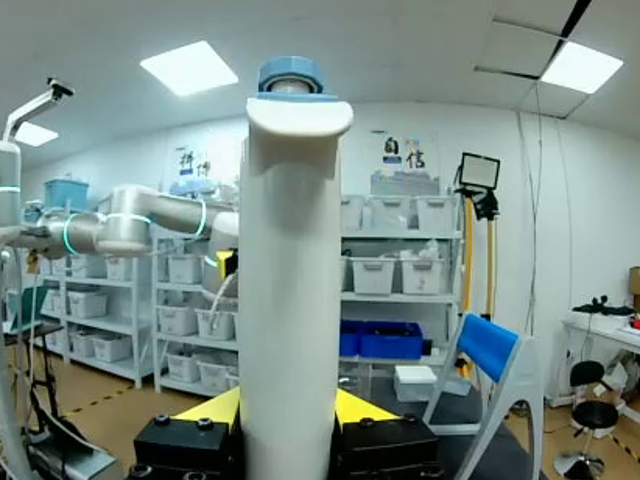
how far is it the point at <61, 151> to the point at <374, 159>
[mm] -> My estimate is 4109 millimetres.
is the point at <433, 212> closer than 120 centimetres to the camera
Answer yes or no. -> no
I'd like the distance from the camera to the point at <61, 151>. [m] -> The depth is 3.419 metres.
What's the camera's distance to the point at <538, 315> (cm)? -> About 236.6 centimetres.
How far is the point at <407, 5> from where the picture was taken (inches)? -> It's roughly 61.7 inches from the lens.
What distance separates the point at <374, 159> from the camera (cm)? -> Depth: 276.7 centimetres.
